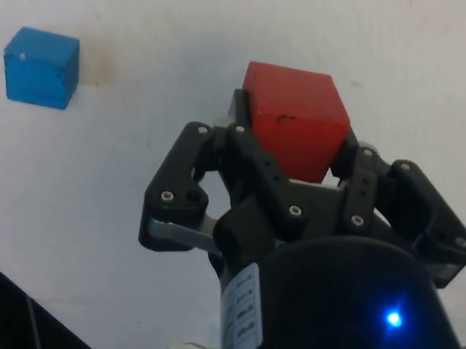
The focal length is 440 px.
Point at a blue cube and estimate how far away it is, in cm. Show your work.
Pixel: (41, 58)
Edges: (34, 103), (47, 33)
Size in pixels = sqrt((47 - 34)**2 + (103 - 33)**2) = 71 px
Physical size ~ 6.4 cm
Depth = focal length * physical size / size in pixels = 440 * 6.4 / 71 = 39.7 cm
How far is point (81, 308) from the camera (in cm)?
70.9
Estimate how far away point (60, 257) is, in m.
0.62
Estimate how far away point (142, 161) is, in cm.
50.8
